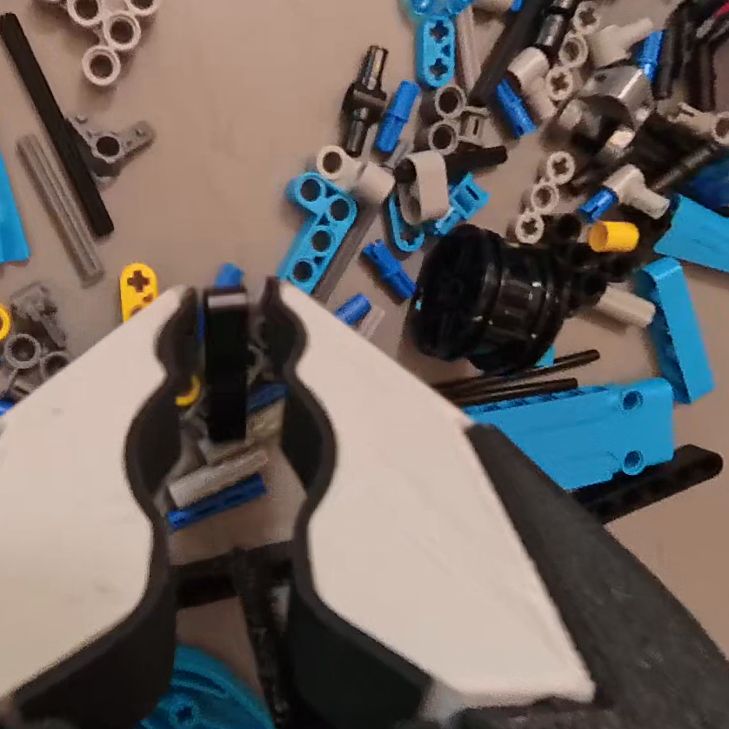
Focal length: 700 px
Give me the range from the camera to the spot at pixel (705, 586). Approx. 8.8in.
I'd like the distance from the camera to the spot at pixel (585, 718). Approx. 2.6in.
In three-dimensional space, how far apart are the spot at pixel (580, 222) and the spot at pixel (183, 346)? Approx. 4.2in.
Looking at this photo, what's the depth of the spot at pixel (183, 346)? Approx. 4.8in.
